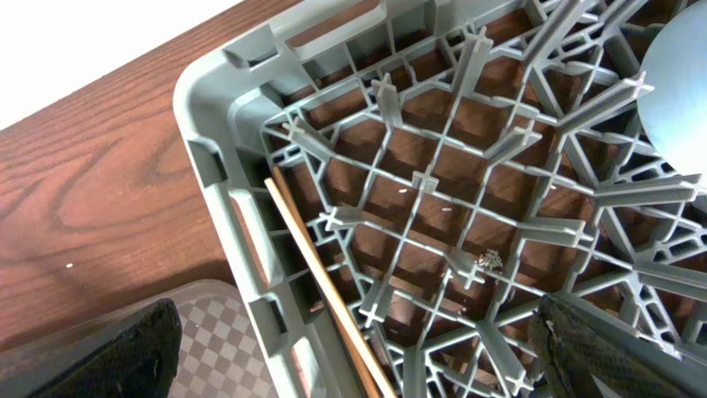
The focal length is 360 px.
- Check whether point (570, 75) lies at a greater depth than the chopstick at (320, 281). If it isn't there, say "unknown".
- Yes.
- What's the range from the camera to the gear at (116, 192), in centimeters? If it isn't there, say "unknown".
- unknown
